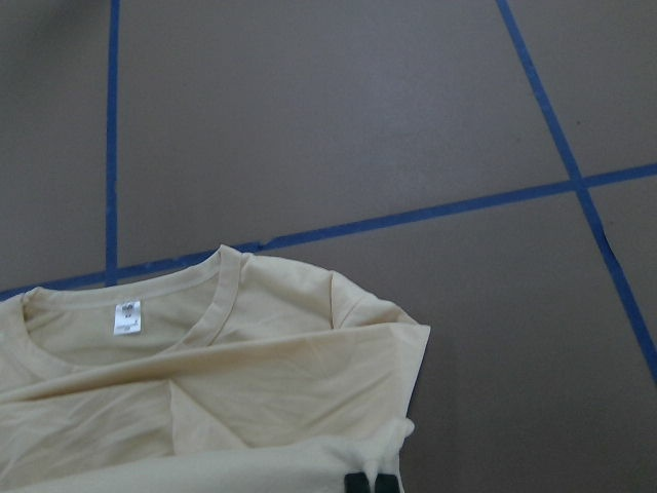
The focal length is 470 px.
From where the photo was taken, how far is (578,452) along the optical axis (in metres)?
0.315

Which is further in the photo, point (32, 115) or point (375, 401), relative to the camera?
point (32, 115)

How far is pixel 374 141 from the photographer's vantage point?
0.424 metres

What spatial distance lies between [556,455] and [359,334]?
6.03 inches

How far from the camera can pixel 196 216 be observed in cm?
41.2

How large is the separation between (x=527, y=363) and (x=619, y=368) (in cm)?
6.3

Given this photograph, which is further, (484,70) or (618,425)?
(484,70)

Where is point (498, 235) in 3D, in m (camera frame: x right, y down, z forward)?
(0.135, -0.007, 0.379)

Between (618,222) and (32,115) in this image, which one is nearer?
(618,222)

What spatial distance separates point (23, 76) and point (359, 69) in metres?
0.352

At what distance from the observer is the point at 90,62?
494mm

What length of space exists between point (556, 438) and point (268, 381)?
0.663ft

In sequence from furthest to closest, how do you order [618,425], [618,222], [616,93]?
[616,93] > [618,222] > [618,425]

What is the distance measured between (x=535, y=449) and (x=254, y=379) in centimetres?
19.9

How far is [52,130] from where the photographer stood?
0.462 metres

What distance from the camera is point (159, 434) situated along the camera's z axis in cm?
32.9

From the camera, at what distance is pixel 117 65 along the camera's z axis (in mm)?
489

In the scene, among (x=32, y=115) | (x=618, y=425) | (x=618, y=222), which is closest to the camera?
(x=618, y=425)

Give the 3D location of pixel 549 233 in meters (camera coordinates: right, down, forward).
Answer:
(0.174, -0.009, 0.376)

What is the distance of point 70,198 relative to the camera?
0.430 metres

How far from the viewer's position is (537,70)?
1.436 ft

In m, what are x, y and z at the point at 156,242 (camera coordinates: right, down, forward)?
(-0.148, -0.002, 0.405)

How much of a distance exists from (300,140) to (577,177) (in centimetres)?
23.8
